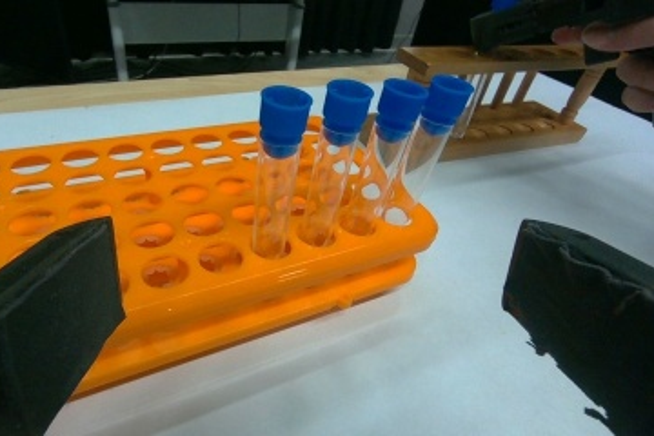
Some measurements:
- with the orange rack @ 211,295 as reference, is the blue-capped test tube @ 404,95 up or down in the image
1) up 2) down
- 1
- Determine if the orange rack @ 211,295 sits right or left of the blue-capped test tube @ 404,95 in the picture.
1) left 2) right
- 1
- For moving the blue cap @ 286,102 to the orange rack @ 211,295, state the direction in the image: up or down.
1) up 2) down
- 2
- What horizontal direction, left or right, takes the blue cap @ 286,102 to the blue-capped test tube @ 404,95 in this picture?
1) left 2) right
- 2
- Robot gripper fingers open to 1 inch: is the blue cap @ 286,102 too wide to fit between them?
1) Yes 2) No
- 2
